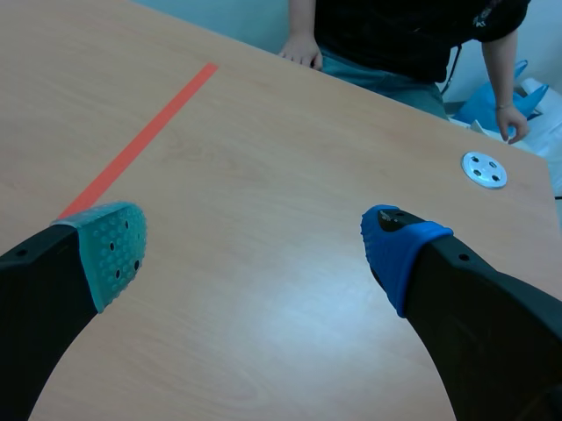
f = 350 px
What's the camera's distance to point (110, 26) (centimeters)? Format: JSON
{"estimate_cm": 56.8}
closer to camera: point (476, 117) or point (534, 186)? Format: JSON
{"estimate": "point (534, 186)"}
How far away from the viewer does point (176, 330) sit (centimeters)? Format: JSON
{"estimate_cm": 31.9}
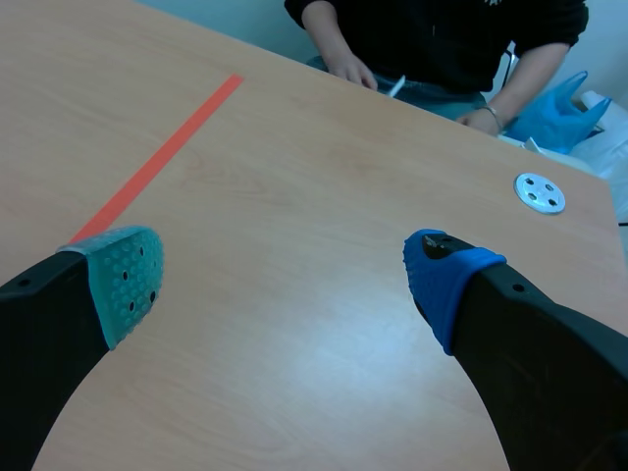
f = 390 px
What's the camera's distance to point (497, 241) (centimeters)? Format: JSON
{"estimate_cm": 47.8}
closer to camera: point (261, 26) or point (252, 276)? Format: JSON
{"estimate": "point (252, 276)"}
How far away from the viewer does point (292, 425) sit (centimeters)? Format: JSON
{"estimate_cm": 31.1}
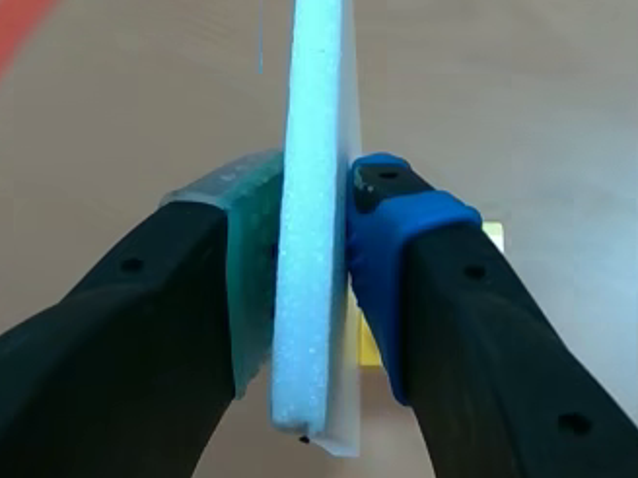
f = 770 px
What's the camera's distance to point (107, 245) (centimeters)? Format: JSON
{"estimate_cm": 21.8}
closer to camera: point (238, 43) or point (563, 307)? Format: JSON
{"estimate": "point (563, 307)"}
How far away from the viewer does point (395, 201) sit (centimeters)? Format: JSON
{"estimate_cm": 10.1}
